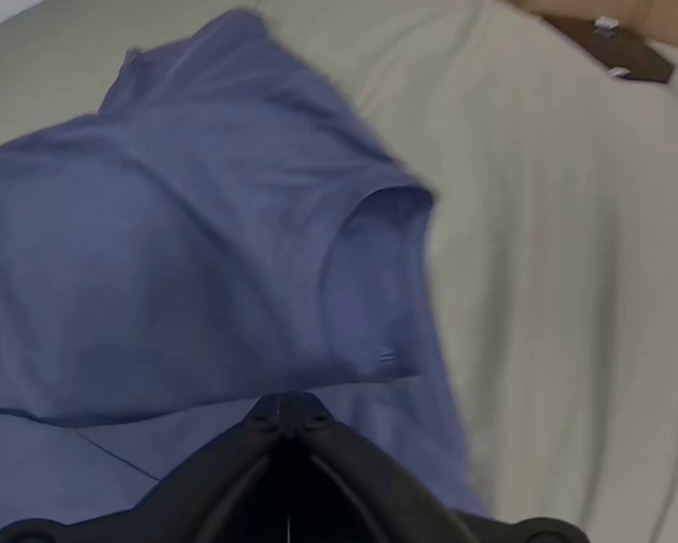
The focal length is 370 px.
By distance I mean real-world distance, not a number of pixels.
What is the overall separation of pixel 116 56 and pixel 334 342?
44.1 cm

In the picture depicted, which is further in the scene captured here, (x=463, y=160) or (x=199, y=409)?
(x=463, y=160)

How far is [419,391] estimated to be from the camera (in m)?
0.173

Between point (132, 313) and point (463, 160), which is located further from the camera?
point (463, 160)

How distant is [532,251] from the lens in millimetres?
225

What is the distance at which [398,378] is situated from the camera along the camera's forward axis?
0.578 feet

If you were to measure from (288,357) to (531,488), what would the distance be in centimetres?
14.8

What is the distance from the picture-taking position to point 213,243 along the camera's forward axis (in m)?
0.205

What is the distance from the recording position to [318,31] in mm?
355

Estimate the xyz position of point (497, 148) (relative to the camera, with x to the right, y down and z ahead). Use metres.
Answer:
(0.128, -0.094, 0.269)

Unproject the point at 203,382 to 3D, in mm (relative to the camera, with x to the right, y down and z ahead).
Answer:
(-66, 56, 171)

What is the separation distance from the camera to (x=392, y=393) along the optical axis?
17.1cm

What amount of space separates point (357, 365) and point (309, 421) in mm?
93

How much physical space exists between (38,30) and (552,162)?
0.873m

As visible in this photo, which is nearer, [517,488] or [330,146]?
[517,488]

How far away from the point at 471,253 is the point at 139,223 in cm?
20.9

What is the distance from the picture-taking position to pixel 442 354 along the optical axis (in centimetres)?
19.2

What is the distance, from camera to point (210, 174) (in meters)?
0.220

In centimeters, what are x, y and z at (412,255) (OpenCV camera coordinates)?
(4.2, -0.9, 21.0)

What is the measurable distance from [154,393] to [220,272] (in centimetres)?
7.5

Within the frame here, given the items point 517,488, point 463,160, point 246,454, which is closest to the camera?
point 246,454

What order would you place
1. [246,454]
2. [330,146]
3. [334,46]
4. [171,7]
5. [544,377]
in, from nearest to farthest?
1. [246,454]
2. [544,377]
3. [330,146]
4. [334,46]
5. [171,7]

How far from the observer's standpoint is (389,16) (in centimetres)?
37.8
